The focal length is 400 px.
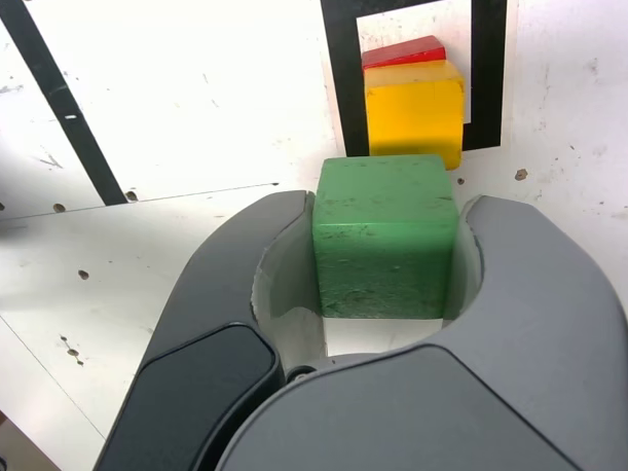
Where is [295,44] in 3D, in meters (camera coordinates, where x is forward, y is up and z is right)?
(0.231, 0.111, -0.011)

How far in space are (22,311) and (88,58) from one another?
270 mm

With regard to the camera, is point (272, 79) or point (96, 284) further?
point (96, 284)

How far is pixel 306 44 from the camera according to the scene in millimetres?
230

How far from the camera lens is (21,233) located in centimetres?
33.2

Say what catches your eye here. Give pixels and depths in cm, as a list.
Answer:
- yellow cube (416, 113): 16.5 cm
- red cube (404, 55): 19.6 cm
- green cube (383, 236): 10.8 cm

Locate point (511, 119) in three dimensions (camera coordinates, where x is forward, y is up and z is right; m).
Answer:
(0.242, 0.071, 0.121)

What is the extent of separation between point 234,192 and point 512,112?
18.9cm

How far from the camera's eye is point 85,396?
1.506 feet

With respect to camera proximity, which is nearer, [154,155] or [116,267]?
[154,155]

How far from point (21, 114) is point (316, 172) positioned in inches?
8.10

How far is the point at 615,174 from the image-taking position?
0.836 ft

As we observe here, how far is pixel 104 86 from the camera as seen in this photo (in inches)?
10.08

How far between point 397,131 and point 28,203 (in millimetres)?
297

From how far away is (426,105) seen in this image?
163mm

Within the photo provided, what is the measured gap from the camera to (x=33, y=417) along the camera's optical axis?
49.8 cm

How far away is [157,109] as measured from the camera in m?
0.261

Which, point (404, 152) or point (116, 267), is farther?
point (116, 267)
